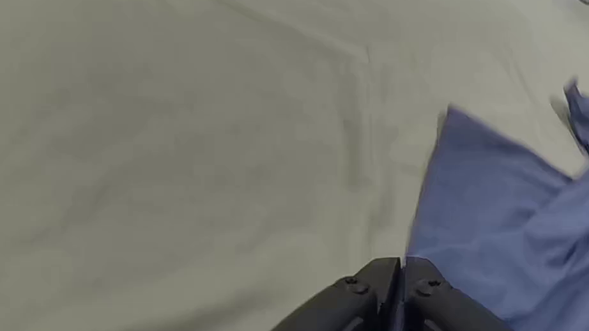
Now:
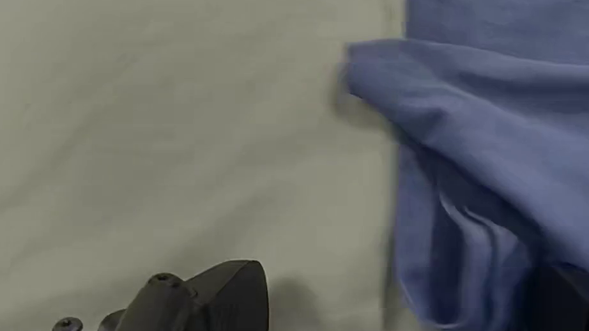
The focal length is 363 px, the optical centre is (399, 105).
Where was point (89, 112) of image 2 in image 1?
[107, 158]
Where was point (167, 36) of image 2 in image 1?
[167, 101]
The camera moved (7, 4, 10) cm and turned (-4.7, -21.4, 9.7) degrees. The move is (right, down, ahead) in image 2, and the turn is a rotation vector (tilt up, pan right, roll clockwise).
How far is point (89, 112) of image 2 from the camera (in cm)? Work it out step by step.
In image 1: (107, 158)
Lens distortion: too large to triangulate
Depth ≈ 15.9 cm
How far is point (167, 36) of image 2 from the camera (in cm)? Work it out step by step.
In image 1: (167, 101)
Lens distortion: too large to triangulate
Depth ≈ 20.1 cm
